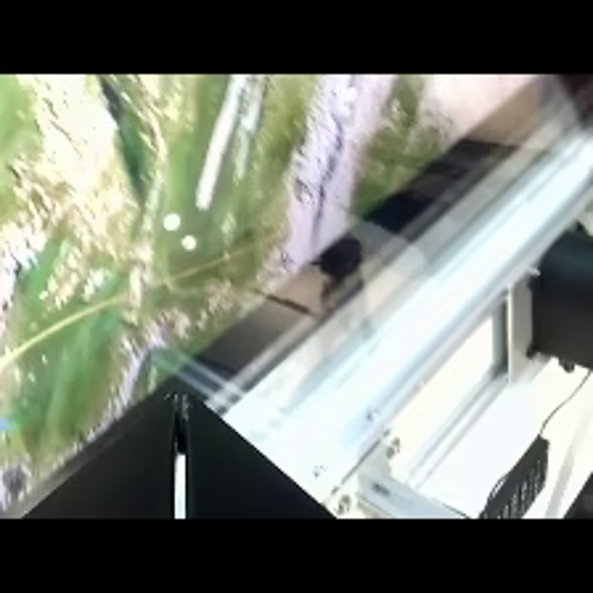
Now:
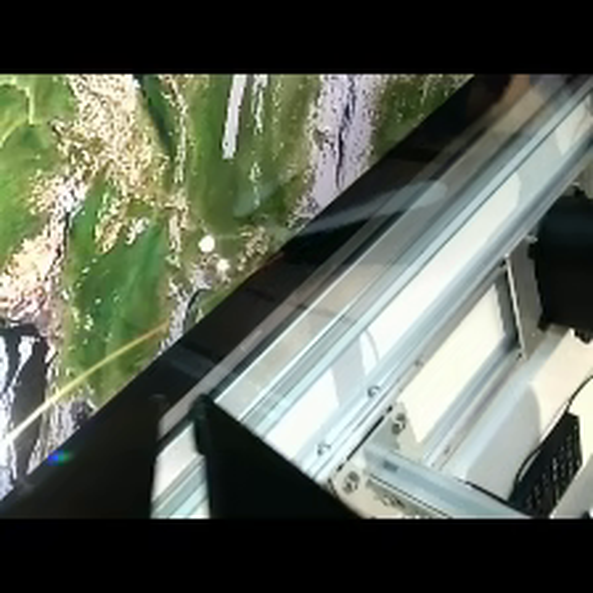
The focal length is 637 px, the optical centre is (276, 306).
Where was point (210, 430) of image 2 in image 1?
on the gripper
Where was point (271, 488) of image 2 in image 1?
on the gripper
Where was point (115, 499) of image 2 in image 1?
on the gripper
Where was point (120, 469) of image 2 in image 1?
on the gripper
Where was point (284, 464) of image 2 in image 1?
on the gripper
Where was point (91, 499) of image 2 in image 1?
on the gripper
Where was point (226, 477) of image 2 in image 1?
on the gripper
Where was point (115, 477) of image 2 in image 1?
on the gripper
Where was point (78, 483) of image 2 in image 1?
on the gripper
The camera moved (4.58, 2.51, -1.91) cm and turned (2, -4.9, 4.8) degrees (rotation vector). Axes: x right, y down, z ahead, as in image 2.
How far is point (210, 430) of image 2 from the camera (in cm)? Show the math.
In image 1: it moves with the camera, so can't triangulate
Depth by eye ~ 13.7 cm
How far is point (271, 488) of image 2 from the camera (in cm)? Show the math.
In image 1: it moves with the camera, so can't triangulate
Depth by eye ~ 11.0 cm
